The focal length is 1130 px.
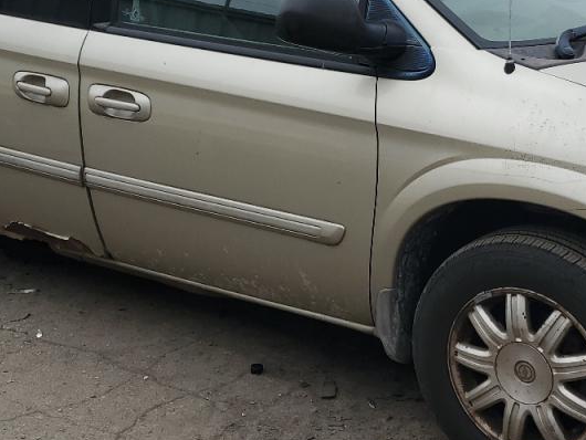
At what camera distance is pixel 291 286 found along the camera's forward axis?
11.8 ft

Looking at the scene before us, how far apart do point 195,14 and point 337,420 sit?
139 centimetres

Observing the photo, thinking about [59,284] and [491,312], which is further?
[59,284]

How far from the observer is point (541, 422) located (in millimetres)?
3060

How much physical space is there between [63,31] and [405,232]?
1.47 metres

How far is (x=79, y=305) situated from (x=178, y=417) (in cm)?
112

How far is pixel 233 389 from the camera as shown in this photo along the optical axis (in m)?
3.90

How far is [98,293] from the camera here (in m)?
4.81

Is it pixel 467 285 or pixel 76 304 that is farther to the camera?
pixel 76 304

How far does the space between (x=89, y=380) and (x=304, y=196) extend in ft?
3.74

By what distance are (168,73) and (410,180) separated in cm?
94

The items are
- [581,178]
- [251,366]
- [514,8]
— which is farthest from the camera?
[251,366]

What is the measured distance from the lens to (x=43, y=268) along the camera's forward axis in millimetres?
5133

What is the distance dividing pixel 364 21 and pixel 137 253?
1345mm

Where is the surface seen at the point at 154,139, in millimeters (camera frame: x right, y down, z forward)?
(-448, -262, 3703)

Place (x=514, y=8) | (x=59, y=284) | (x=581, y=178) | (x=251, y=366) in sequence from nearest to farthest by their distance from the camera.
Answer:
(x=581, y=178) < (x=514, y=8) < (x=251, y=366) < (x=59, y=284)

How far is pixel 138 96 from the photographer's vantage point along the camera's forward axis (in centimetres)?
370

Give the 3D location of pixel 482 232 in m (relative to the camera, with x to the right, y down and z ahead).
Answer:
(0.57, 0.04, 3.34)

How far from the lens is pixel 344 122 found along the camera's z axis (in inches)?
129

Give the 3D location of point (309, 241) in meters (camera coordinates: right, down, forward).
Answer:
(0.05, 0.07, 3.45)

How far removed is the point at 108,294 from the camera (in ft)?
15.7

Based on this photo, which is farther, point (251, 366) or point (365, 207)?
point (251, 366)

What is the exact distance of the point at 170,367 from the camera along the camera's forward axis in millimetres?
4086
